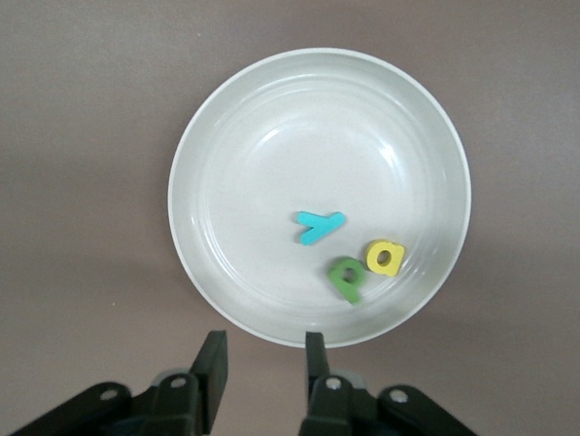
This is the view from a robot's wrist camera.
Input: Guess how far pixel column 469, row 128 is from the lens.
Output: Maybe 26.0 centimeters.
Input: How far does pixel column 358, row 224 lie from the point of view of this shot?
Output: Approximately 26.8 centimeters.
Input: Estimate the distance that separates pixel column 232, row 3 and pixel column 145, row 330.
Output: Just about 24.4 centimeters.
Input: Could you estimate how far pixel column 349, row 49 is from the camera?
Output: The camera is 25.1 centimeters from pixel column 349, row 49.
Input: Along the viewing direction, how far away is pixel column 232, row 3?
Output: 24.6 centimeters.
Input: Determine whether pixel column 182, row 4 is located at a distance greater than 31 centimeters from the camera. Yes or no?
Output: No
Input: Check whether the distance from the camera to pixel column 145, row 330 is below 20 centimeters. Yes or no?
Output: No
